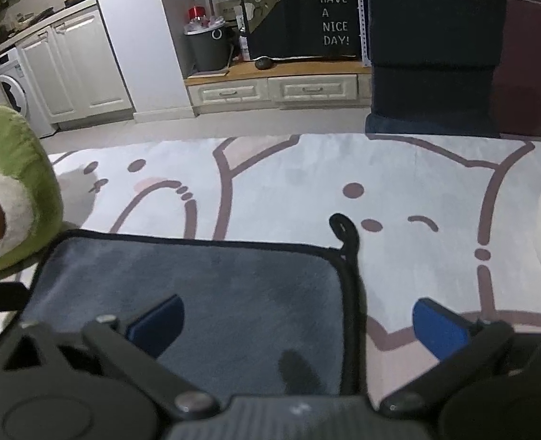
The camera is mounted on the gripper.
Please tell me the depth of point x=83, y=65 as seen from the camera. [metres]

~2.00 metres

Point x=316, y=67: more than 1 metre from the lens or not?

yes

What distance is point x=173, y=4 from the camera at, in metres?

~1.72 metres

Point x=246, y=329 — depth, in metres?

~0.23 metres

